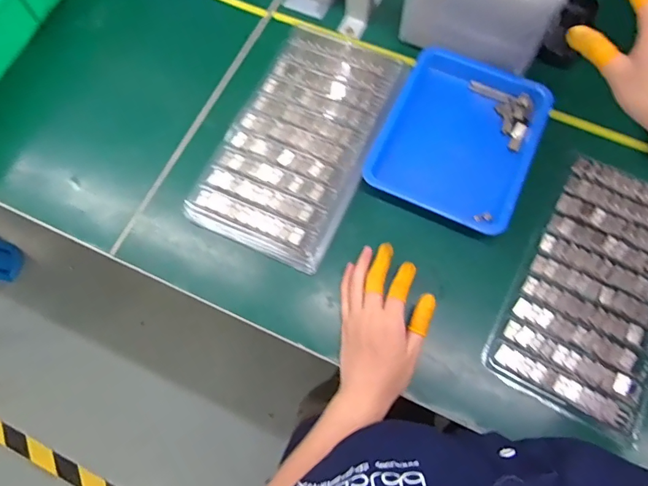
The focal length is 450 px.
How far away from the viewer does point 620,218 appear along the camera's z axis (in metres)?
0.51

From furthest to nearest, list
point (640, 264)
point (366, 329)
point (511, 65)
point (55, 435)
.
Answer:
point (55, 435), point (511, 65), point (640, 264), point (366, 329)

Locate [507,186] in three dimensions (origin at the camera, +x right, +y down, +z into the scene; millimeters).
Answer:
(215, -66, 523)

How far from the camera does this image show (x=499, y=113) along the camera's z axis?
1.857ft

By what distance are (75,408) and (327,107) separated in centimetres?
109.6

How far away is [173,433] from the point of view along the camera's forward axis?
3.927 ft

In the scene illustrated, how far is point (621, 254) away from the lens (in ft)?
1.62

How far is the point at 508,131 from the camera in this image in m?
0.55

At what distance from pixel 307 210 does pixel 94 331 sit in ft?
3.30

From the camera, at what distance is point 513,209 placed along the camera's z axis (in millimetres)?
498

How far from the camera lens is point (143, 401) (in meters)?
1.21

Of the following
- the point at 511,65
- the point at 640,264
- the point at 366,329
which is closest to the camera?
the point at 366,329

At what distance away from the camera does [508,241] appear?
0.49 m

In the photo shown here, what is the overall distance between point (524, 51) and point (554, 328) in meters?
0.32

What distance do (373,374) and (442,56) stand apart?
1.336 ft

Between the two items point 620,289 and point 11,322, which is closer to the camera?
point 620,289

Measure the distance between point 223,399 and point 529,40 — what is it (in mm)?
1084

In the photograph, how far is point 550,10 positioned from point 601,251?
0.879 ft

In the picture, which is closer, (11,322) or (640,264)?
(640,264)

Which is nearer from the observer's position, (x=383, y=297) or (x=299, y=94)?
(x=383, y=297)

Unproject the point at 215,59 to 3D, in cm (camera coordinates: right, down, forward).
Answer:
(-18.8, -32.0, 78.3)

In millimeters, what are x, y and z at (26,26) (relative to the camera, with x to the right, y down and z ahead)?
(-398, -289, 606)

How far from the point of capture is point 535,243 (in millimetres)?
504
